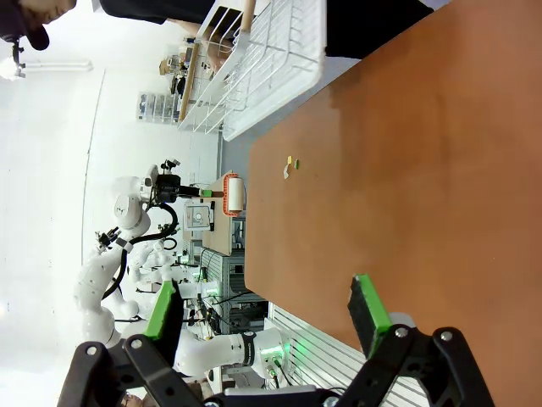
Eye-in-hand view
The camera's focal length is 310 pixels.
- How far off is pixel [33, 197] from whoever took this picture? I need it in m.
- 2.64 m
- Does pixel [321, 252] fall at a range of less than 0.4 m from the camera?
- no
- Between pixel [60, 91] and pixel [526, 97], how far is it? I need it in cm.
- 398 cm
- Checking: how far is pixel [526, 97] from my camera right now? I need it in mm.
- 269 mm
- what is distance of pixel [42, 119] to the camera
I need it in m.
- 2.71 m
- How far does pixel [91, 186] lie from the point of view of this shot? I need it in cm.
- 294 cm
